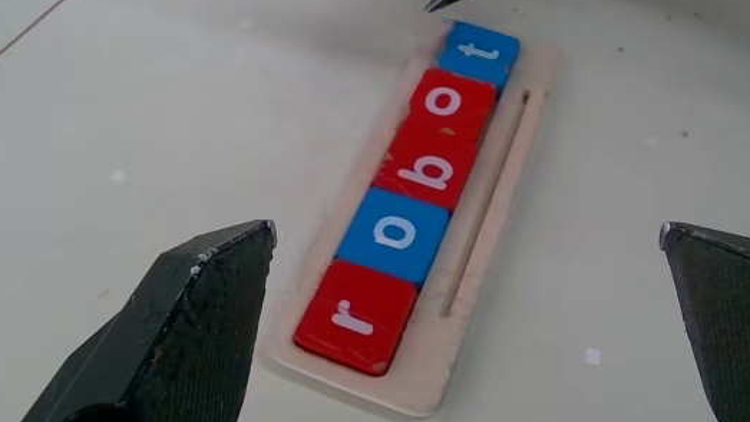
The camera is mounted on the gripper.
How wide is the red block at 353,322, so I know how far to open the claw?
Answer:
About 1.2 in.
